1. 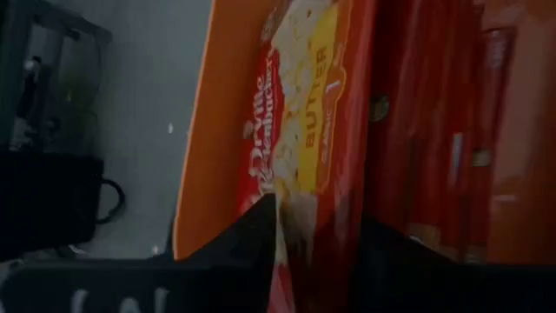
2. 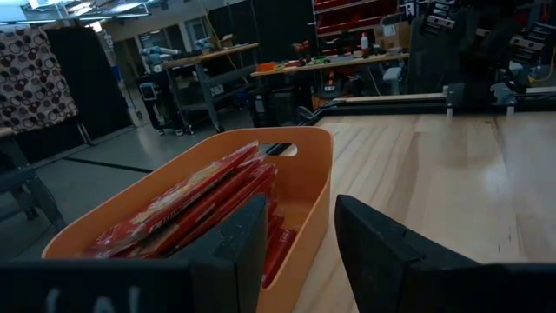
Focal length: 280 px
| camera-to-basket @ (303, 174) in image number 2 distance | 39.7 centimeters |
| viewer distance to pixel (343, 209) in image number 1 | 8.0 centimeters |
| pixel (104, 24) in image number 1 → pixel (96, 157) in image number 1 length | 104.8 centimeters |
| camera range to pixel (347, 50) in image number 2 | 270.0 centimeters |
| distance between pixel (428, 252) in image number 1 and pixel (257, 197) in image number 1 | 7.4 centimeters |
